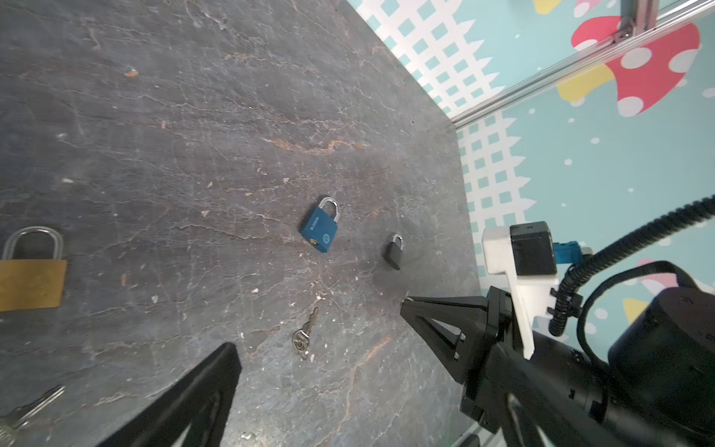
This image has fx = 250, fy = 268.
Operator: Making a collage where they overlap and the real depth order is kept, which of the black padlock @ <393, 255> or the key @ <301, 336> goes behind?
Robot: the black padlock
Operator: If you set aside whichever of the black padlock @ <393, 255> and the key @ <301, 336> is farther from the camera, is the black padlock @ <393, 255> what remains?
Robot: no
